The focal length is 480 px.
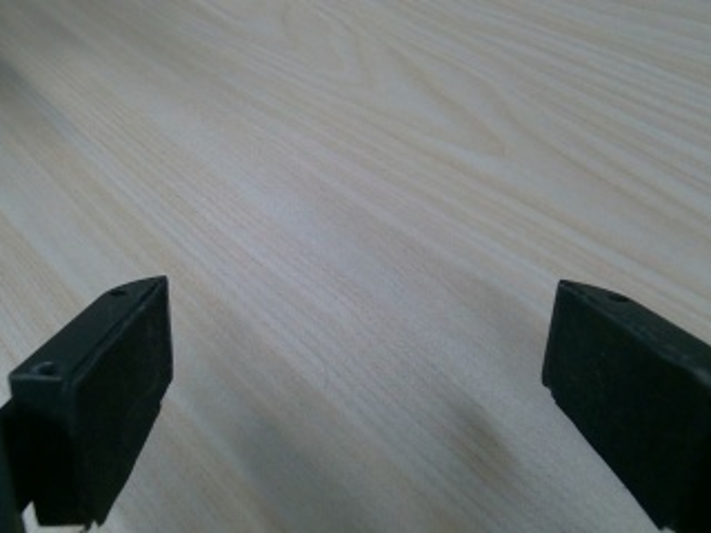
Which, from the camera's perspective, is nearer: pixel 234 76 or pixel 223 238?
pixel 223 238

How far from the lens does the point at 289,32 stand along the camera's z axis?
7.98 inches

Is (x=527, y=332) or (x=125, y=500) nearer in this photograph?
(x=125, y=500)

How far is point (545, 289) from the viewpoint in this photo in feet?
0.470

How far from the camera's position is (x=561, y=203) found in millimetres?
161

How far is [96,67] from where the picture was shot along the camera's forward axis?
18.6cm

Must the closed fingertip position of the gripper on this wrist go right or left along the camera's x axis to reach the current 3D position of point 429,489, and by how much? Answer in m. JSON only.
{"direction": "right", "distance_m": 0.019}

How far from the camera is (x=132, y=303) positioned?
0.078m

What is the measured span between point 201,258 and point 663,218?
144 millimetres

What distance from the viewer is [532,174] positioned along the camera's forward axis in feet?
0.547

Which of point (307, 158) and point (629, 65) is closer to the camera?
point (307, 158)

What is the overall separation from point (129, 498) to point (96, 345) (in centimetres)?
6.2

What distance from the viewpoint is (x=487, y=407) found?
4.88 inches

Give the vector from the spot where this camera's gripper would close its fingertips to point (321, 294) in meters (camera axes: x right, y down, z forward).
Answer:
(-0.008, 0.001, 0.025)

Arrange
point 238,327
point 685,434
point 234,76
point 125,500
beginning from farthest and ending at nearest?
point 234,76 → point 238,327 → point 125,500 → point 685,434

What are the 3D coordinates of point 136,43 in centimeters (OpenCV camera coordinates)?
(-9.2, -9.4, 19.5)

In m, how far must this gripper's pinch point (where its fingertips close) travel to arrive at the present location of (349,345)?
0.023

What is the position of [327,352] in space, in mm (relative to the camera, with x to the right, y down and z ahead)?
(-8, 23, 129)

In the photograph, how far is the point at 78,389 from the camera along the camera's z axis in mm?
58

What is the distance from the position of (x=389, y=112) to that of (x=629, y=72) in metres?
0.097

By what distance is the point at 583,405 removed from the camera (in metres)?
0.087

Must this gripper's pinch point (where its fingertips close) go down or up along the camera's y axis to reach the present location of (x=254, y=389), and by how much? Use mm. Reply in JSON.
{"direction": "down", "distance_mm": 25}

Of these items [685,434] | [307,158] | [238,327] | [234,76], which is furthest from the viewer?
[234,76]

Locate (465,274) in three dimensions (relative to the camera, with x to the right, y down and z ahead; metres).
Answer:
(0.032, 0.002, 0.145)

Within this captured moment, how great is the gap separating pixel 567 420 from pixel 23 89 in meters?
0.218

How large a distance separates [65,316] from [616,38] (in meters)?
0.232

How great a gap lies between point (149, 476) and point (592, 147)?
171 mm
